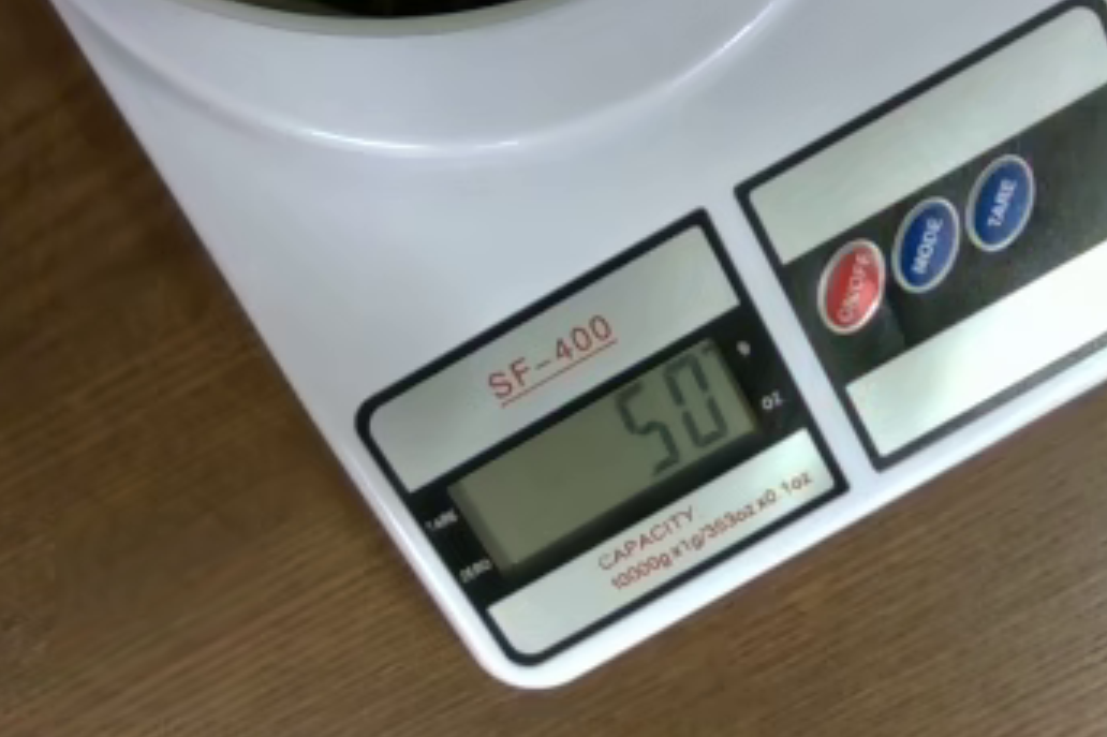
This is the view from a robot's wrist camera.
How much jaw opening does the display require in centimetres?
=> 1.7cm
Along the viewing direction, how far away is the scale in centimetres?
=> 18.1cm
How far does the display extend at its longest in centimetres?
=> 5.1cm
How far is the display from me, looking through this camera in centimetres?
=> 18.3cm
